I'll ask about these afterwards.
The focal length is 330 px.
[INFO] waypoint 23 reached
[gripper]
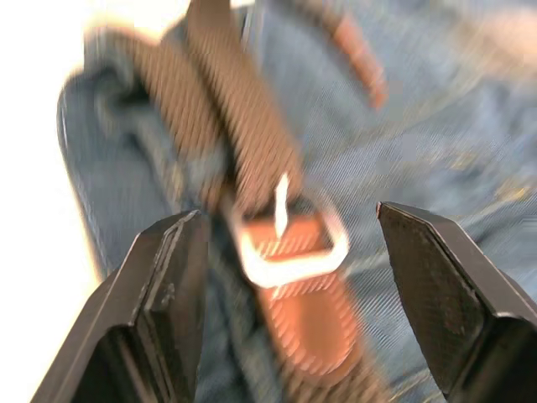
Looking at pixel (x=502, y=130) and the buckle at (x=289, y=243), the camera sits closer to the buckle at (x=289, y=243).
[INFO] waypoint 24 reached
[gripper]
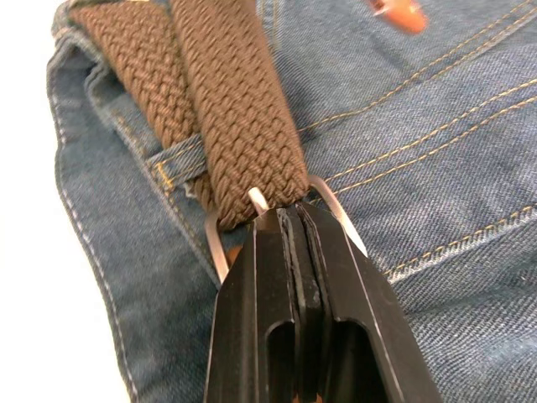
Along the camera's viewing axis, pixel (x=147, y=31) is 0.117 metres out.
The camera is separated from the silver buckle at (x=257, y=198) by 0.098 metres.
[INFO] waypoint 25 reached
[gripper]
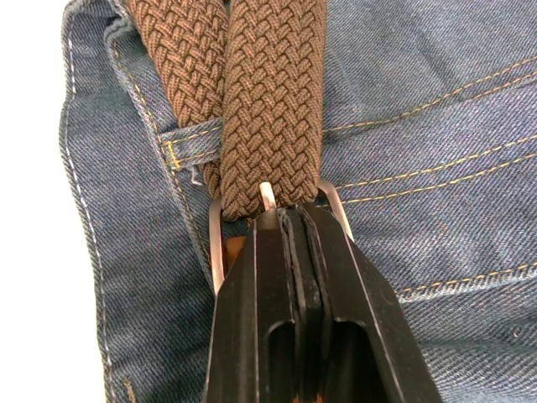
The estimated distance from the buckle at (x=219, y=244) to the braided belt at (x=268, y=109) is 0.041 metres.
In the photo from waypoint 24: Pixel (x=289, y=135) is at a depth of 0.103 metres.
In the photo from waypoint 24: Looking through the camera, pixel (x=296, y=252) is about 0.070 metres away.
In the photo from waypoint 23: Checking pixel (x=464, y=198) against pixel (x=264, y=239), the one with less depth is pixel (x=264, y=239).
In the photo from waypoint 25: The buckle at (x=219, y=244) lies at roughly 0.093 metres from the camera.
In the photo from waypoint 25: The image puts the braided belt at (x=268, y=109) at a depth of 0.096 metres.
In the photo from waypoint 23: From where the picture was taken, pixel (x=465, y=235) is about 0.072 metres away.
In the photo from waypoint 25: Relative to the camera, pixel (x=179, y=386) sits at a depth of 0.090 metres.
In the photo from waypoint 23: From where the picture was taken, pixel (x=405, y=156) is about 0.184 metres away.
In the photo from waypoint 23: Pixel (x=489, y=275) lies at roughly 0.062 metres from the camera.
